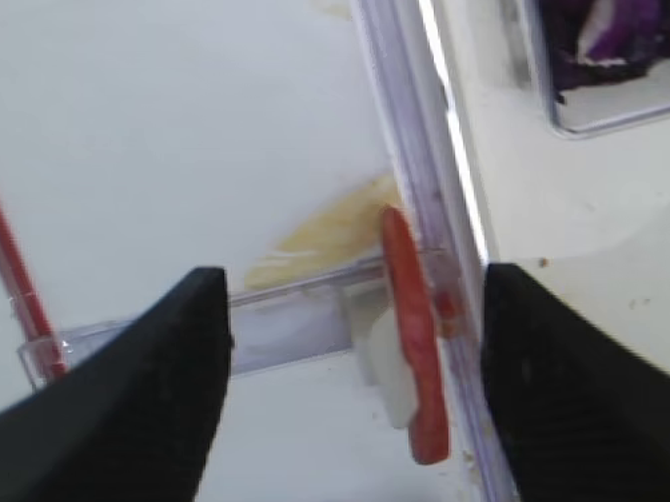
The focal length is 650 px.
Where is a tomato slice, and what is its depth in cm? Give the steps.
Pixel: (414, 311)
Endpoints: (398, 210), (434, 462)
Apparent size = sqrt((434 - 398)^2 + (462 - 210)^2) = 255 px
Actual size ≈ 9.0 cm
Depth = focal length * actual size / apparent size = 650 * 9.0 / 255 = 22.9 cm
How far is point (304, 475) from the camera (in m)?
0.291
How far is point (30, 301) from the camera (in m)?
0.267
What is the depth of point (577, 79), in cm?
22.4
